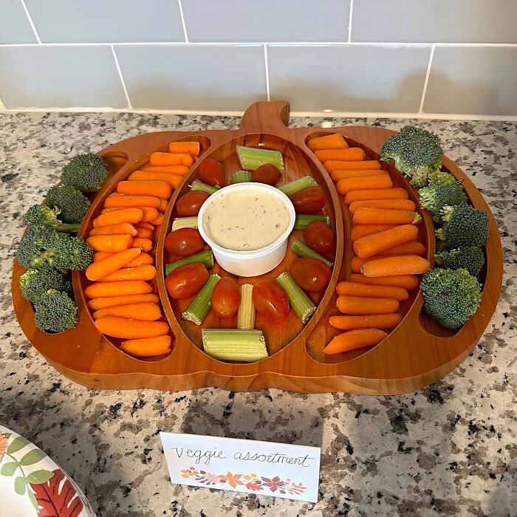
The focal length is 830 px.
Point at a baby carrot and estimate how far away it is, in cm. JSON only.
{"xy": [371, 291], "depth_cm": 71.2}
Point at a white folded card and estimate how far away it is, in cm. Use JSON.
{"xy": [244, 465], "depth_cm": 62.9}
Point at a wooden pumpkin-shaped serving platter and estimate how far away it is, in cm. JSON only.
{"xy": [289, 338], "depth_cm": 70.5}
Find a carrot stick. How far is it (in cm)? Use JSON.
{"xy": [130, 327], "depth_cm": 70.8}
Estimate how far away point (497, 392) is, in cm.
67.9
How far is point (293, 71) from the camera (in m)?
0.878
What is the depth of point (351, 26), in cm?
82.8
